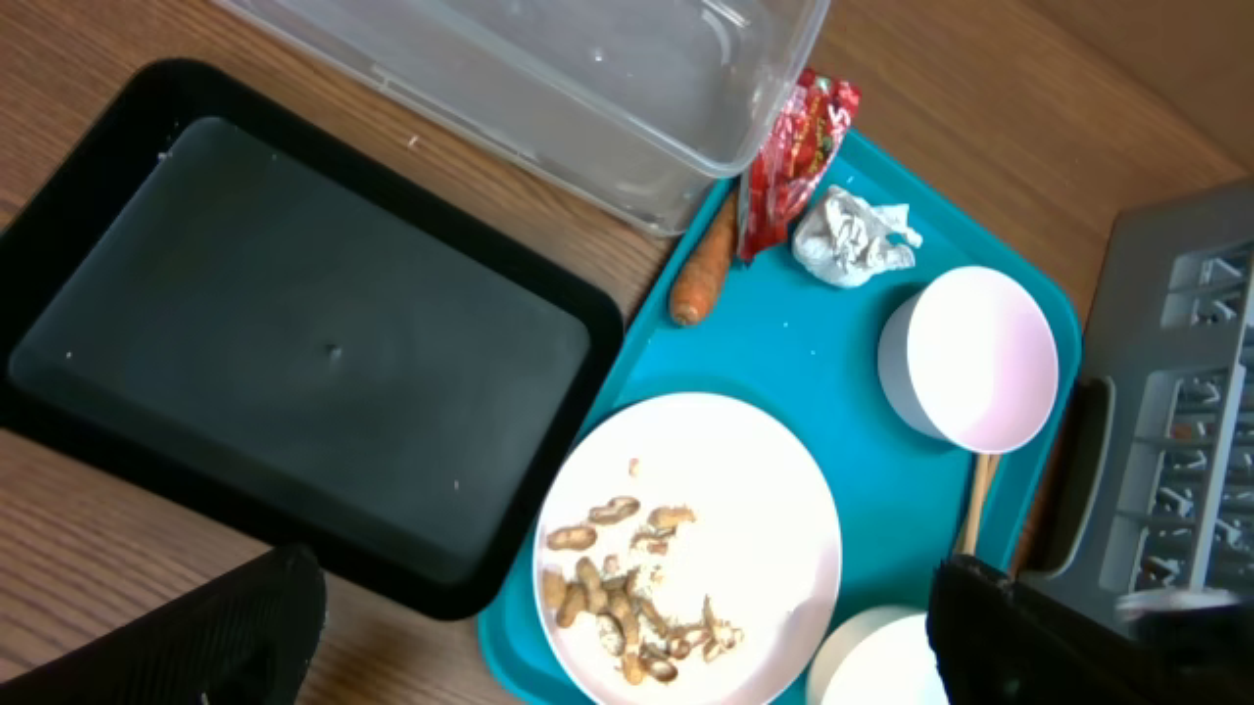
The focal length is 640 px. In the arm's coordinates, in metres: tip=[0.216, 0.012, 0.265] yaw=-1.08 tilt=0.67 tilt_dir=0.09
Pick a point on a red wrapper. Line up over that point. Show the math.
Red wrapper: pixel (794, 157)
Spot straight below the gripper: (480, 485)
Offset right in the picture ~ 0.184 m
Offset up in the picture ~ 0.207 m
Picture right, in the arm's axes = (cos(yaw), sin(yaw)) = (cos(-1.08), sin(-1.08)) = (0.471, -0.882)
Picture up, in the arm's axes = (-sin(yaw), cos(yaw)) = (0.882, 0.471)
Move = offset right * picture right + offset up * picture up = 0.184 * (0.471, -0.882) + 0.207 * (0.882, 0.471) = (0.269, -0.065) m
Target = tip + move = (0.216, 0.012) + (0.269, -0.065) = (0.485, -0.053) m
Distance to move = sqrt(0.269**2 + (-0.065)**2) = 0.277 m
Lined up before the move (within 0.02 m)? 0.277 >= 0.02, so no
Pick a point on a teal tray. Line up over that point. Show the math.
Teal tray: pixel (776, 353)
Spot straight below the gripper: (480, 485)
Offset right in the picture ~ 0.183 m
Offset up in the picture ~ 0.084 m
Picture right, in the arm's axes = (cos(yaw), sin(yaw)) = (cos(-1.08), sin(-1.08)) = (0.471, -0.882)
Picture up, in the arm's axes = (-sin(yaw), cos(yaw)) = (0.882, 0.471)
Move = offset right * picture right + offset up * picture up = 0.183 * (0.471, -0.882) + 0.084 * (0.882, 0.471) = (0.160, -0.122) m
Target = tip + move = (0.216, 0.012) + (0.160, -0.122) = (0.376, -0.110) m
Distance to move = sqrt(0.160**2 + (-0.122)**2) = 0.201 m
Lined up before the move (within 0.02 m)? 0.201 >= 0.02, so no
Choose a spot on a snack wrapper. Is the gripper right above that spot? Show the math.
Snack wrapper: pixel (847, 251)
Spot straight below the gripper: (480, 485)
Offset right in the picture ~ 0.208 m
Offset up in the picture ~ 0.142 m
Picture right, in the arm's axes = (cos(yaw), sin(yaw)) = (cos(-1.08), sin(-1.08)) = (0.471, -0.882)
Picture up, in the arm's axes = (-sin(yaw), cos(yaw)) = (0.882, 0.471)
Move = offset right * picture right + offset up * picture up = 0.208 * (0.471, -0.882) + 0.142 * (0.882, 0.471) = (0.223, -0.117) m
Target = tip + move = (0.216, 0.012) + (0.223, -0.117) = (0.439, -0.105) m
Distance to move = sqrt(0.223**2 + (-0.117)**2) = 0.252 m
Lined up (within 0.02 m)? 0.252 >= 0.02, so no
